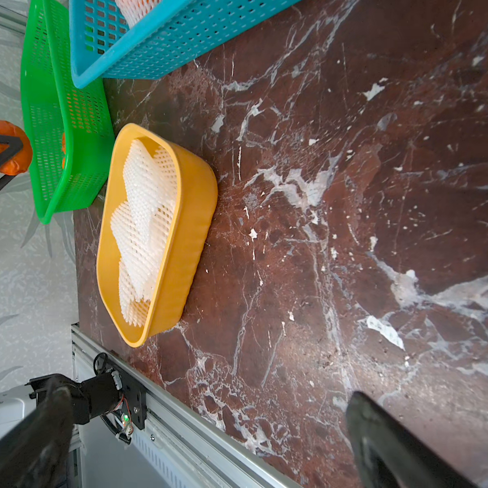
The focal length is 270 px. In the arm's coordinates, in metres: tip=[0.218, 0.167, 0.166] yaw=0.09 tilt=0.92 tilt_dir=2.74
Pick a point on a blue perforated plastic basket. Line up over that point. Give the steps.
Blue perforated plastic basket: at (184, 27)
Where the gripper would land: (374, 309)
Offset right in the image ≈ -0.137 m
Offset up in the image ≈ 0.217 m
Image right, in the arm's axes = (cos(yaw), sin(yaw)) = (cos(0.09), sin(0.09)) = (0.996, 0.090)
Image up, in the arm's axes = (-sin(yaw), cos(yaw)) = (-0.090, 0.996)
Move = offset right × image right + offset up × image up = -0.137 × (0.996, 0.090) + 0.217 × (-0.090, 0.996) = (-0.156, 0.204) m
Target = tip + move = (0.218, 0.167) + (-0.156, 0.204) = (0.062, 0.371) m
Distance to move = √((-0.156)² + 0.204²) = 0.257 m
Lined up before the move (within 0.02 m)? 0.257 ≥ 0.02, so no
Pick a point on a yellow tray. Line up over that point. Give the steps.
Yellow tray: at (197, 185)
Where the gripper would land: (374, 309)
Offset right in the image ≈ -0.150 m
Offset up in the image ≈ 0.093 m
Image right, in the arm's axes = (cos(yaw), sin(yaw)) = (cos(0.09), sin(0.09)) = (0.996, 0.090)
Image up, in the arm's axes = (-sin(yaw), cos(yaw)) = (-0.090, 0.996)
Move = offset right × image right + offset up × image up = -0.150 × (0.996, 0.090) + 0.093 × (-0.090, 0.996) = (-0.158, 0.079) m
Target = tip + move = (0.218, 0.167) + (-0.158, 0.079) = (0.060, 0.246) m
Distance to move = √((-0.158)² + 0.079²) = 0.177 m
Lined up before the move (within 0.02 m)? 0.177 ≥ 0.02, so no
